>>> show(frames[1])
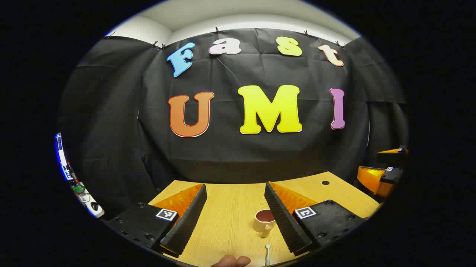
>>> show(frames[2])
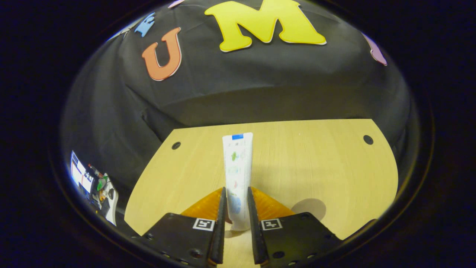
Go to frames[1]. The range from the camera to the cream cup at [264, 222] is 0.252 meters.
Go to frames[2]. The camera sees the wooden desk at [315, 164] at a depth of 0.291 meters.
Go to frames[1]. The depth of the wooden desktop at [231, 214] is 0.365 meters.
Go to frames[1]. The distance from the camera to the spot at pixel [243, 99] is 0.544 meters.
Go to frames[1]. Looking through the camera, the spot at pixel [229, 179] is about 0.607 meters away.
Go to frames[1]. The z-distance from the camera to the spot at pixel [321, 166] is 0.594 meters.
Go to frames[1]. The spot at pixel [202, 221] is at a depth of 0.315 meters.
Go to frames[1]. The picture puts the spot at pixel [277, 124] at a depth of 0.547 meters.
